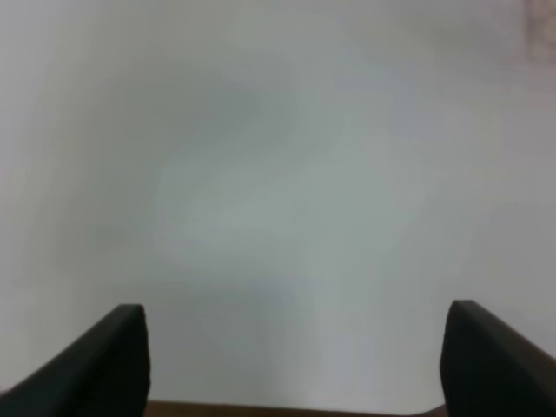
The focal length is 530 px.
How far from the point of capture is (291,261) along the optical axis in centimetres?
33.7

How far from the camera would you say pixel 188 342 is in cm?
31.8

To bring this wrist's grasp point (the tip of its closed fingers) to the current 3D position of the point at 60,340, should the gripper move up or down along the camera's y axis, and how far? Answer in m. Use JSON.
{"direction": "down", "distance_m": 0.047}

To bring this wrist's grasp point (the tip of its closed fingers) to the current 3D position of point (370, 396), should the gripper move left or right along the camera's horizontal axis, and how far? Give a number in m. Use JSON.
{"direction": "right", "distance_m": 0.048}

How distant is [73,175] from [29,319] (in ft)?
0.313

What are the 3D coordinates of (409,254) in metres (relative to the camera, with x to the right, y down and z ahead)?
(0.082, 0.027, 0.341)

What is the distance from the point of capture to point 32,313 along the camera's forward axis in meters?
0.321

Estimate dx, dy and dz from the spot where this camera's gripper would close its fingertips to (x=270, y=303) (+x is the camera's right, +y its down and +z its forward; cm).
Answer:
(-1.1, 2.7, 20.4)

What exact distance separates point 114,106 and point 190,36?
77 mm

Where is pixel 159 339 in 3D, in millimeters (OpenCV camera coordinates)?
(-74, 76, 318)

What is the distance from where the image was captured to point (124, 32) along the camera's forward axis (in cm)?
39.0

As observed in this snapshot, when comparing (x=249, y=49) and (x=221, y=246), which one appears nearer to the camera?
(x=221, y=246)

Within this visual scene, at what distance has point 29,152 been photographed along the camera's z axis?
0.356 metres

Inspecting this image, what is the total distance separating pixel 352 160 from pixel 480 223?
0.309ft

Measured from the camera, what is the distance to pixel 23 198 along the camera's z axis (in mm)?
345

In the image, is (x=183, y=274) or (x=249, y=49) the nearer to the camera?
(x=183, y=274)

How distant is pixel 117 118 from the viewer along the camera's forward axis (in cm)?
36.7

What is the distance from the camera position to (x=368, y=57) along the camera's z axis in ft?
1.277

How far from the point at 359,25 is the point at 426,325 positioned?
22.4 cm

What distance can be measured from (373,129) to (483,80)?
91mm

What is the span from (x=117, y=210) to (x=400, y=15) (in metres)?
0.252

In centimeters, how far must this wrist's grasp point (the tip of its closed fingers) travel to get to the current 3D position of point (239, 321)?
20.5

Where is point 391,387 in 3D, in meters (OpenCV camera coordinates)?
(0.064, 0.103, 0.313)

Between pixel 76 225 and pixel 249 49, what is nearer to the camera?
pixel 76 225

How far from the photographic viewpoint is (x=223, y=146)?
0.362 meters
